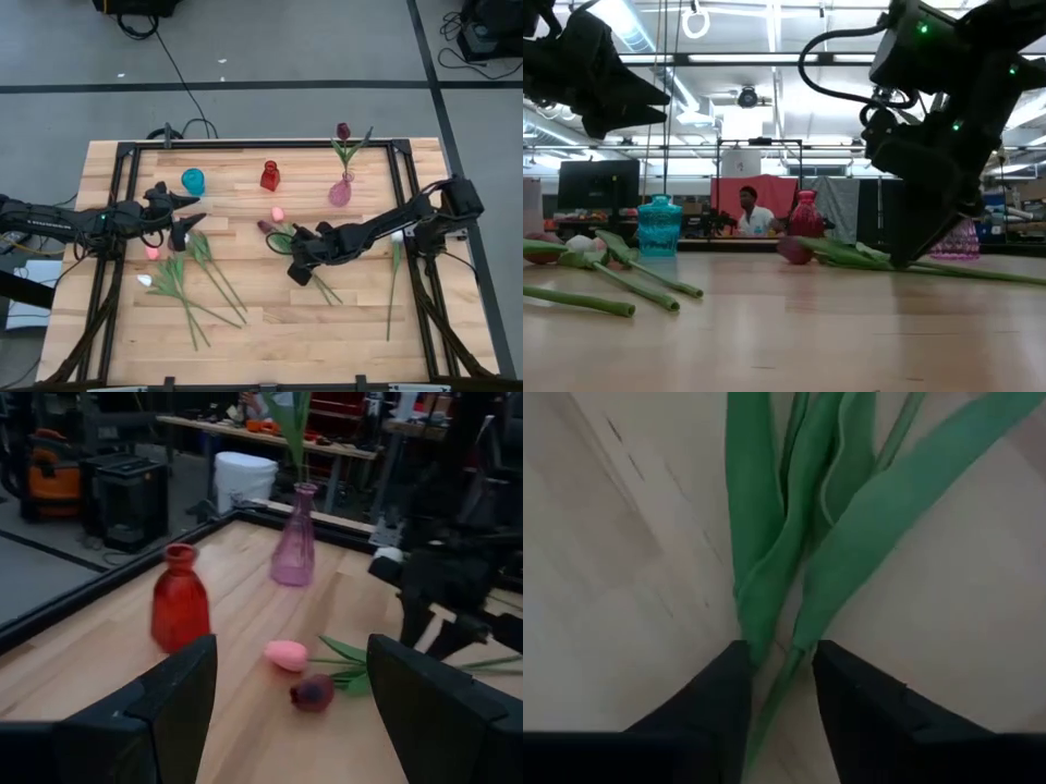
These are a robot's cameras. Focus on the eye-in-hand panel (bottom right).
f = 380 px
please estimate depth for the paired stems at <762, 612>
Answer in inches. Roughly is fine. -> 4 inches.
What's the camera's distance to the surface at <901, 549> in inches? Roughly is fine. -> 5 inches.
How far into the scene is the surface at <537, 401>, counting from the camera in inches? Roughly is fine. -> 5 inches.
